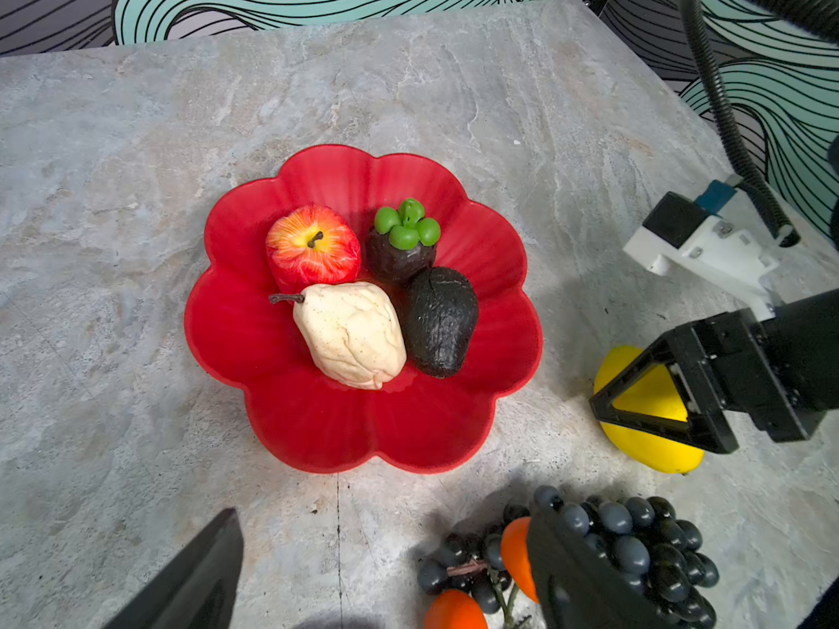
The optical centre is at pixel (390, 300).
Query: quick one: x, y, z of the apple from the camera in cm? axes x right, y down, z forward.
Result: (-5.0, -4.5, 24.9)
